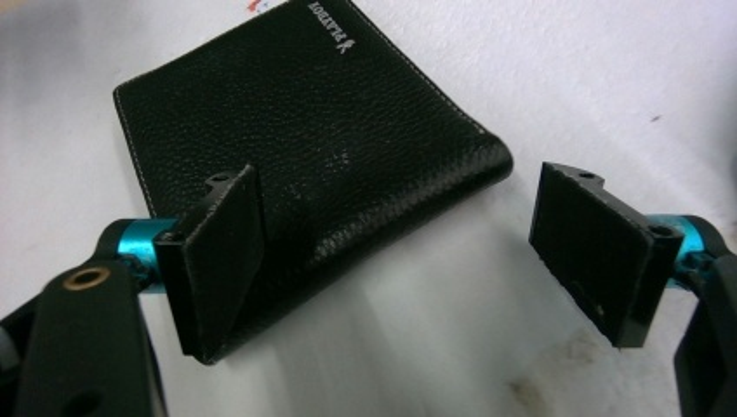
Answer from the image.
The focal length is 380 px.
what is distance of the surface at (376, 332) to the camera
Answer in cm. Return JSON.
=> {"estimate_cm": 10.0}
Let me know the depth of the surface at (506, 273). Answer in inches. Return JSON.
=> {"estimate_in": 3.9}
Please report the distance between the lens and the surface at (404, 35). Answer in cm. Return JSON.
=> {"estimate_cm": 14.9}
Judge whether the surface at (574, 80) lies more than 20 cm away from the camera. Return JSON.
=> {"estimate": false}
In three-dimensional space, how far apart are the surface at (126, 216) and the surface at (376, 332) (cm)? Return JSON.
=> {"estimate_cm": 10.1}
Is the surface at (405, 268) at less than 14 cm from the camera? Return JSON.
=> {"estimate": true}
